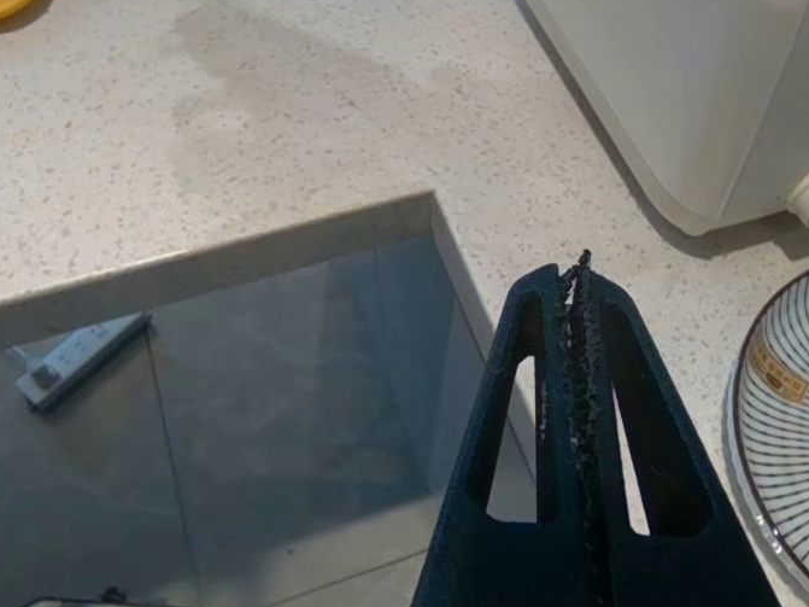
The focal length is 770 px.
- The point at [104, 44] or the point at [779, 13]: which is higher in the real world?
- the point at [779, 13]
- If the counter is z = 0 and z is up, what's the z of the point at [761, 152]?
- 8.7 cm
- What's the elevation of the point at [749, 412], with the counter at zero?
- 1.5 cm
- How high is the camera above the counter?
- 32.7 cm
